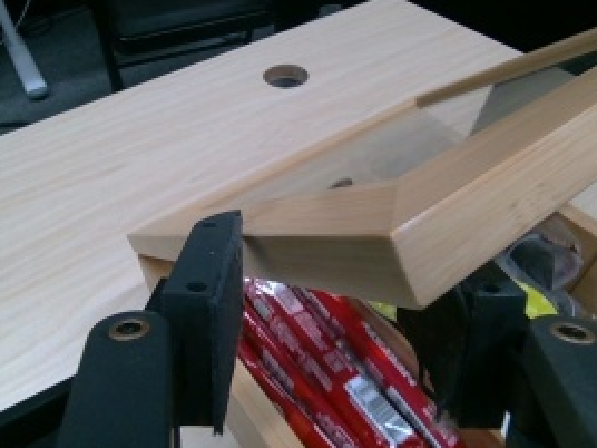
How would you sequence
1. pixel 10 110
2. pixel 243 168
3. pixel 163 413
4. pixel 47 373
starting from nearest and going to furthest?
pixel 163 413
pixel 47 373
pixel 243 168
pixel 10 110

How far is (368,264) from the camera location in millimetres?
77

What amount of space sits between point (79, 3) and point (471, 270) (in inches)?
95.08

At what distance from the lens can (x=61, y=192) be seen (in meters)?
0.40

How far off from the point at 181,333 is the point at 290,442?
14.4 centimetres

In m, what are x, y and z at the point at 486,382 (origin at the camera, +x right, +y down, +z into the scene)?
(0.030, 0.025, 0.077)

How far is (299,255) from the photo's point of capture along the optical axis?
0.09 m

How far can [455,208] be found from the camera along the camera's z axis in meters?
0.07

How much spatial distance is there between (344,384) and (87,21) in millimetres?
2179

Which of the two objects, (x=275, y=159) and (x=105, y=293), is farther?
(x=275, y=159)

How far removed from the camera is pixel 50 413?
63 millimetres

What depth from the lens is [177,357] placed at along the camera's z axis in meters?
0.07

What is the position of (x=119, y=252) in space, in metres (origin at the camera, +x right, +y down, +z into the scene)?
(-0.136, 0.022, 0.359)

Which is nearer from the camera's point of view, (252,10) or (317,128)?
(317,128)

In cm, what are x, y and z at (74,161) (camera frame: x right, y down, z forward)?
(-20.3, -5.7, 43.0)

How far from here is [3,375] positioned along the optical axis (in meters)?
0.29

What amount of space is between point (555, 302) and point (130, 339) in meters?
0.26

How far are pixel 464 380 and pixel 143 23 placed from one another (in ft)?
3.80

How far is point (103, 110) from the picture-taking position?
484 mm

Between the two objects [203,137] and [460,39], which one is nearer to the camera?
[203,137]

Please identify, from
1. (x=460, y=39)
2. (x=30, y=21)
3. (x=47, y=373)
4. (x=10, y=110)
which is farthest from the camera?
(x=30, y=21)

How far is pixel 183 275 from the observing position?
79mm

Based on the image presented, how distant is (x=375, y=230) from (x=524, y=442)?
0.121 feet
